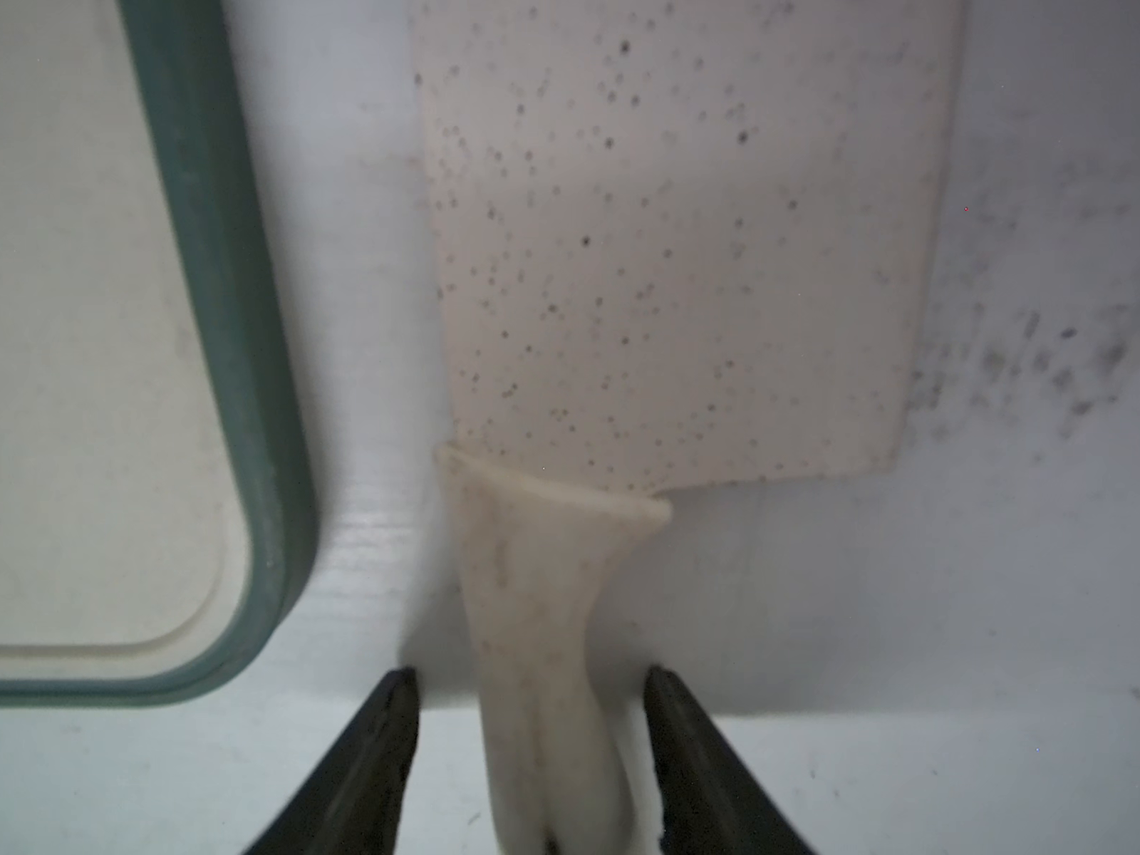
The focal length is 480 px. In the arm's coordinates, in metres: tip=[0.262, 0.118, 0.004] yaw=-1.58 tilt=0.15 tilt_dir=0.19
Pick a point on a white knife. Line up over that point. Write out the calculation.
White knife: at (534, 642)
Spot straight below the gripper: (517, 699)
Error right in the picture ≈ 0.003 m
Error up in the picture ≈ 0.022 m
Picture right, in the arm's axes = (cos(yaw), sin(yaw)) = (cos(-1.58), sin(-1.58)) = (-0.009, -1.000)
Picture up, in the arm's axes = (-sin(yaw), cos(yaw)) = (1.000, -0.009)
Move = error right * picture right + error up * picture up = 0.003 * (-0.009, -1.000) + 0.022 * (1.000, -0.009) = (0.022, -0.003) m
Target = tip + move = (0.262, 0.118) + (0.022, -0.003) = (0.284, 0.115) m
Distance to move = sqrt(0.022^2 + (-0.003)^2) = 0.022 m
Lined up before moving (within 0.02 m)? 0.022 >= 0.02, so no
